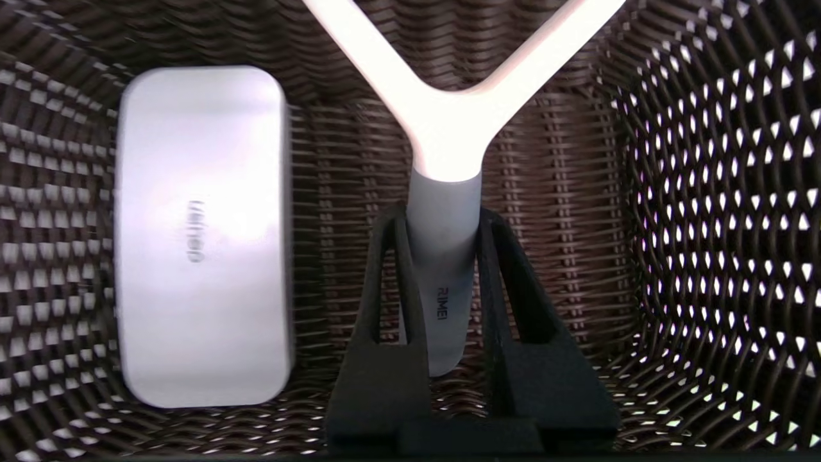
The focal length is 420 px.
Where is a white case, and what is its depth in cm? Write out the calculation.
Position in the image: (203, 165)
Edges: (200, 68), (205, 406)
Span in pixels = √((205 − 200)² + (406 − 68)²) = 338 px
Physical span ≈ 12.9 cm
Depth = focal length × physical span ÷ span in pixels = 420 × 12.9 ÷ 338 = 16.0 cm
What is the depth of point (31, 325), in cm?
14.4
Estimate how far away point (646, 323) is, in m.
0.19
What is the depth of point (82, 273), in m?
0.16
